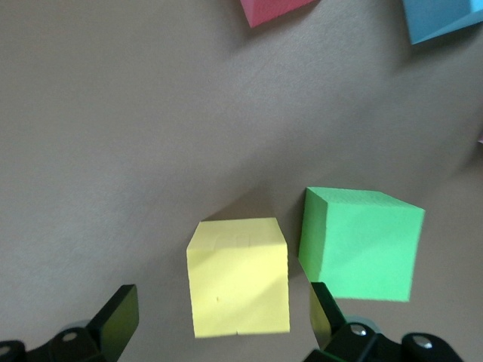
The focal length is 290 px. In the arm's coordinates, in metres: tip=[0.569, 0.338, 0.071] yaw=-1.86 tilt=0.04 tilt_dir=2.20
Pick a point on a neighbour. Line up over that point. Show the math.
Neighbour: pixel (363, 242)
Going straight down, the gripper lands at: (226, 273)
Error right in the image: about 0.084 m
Error up in the image: about 0.018 m
Image right, in the arm's axes = (cos(yaw), sin(yaw)) = (cos(-1.86), sin(-1.86)) = (-0.285, -0.958)
Image up, in the arm's axes = (-sin(yaw), cos(yaw)) = (0.958, -0.285)
Move = error right * image right + error up * image up = 0.084 * (-0.285, -0.958) + 0.018 * (0.958, -0.285) = (-0.007, -0.086) m
Target = tip + move = (0.569, 0.338) + (-0.007, -0.086) = (0.562, 0.252) m
Length of the move = sqrt((-0.007)^2 + (-0.086)^2) = 0.086 m
Lined up before the move (within 0.02 m)? 0.086 >= 0.02, so no
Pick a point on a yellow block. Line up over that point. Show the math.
Yellow block: pixel (238, 277)
Going straight down, the gripper lands at: (226, 273)
Error right in the image: about 0.007 m
Error up in the image: about -0.003 m
Image right, in the arm's axes = (cos(yaw), sin(yaw)) = (cos(-1.86), sin(-1.86)) = (-0.285, -0.958)
Image up, in the arm's axes = (-sin(yaw), cos(yaw)) = (0.958, -0.285)
Move = error right * image right + error up * image up = 0.007 * (-0.285, -0.958) + (-0.003) * (0.958, -0.285) = (-0.005, -0.006) m
Target = tip + move = (0.569, 0.338) + (-0.005, -0.006) = (0.564, 0.332) m
Length of the move = sqrt((-0.005)^2 + (-0.006)^2) = 0.008 m
Lined up before the move (within 0.02 m)? 0.008 < 0.02, so yes
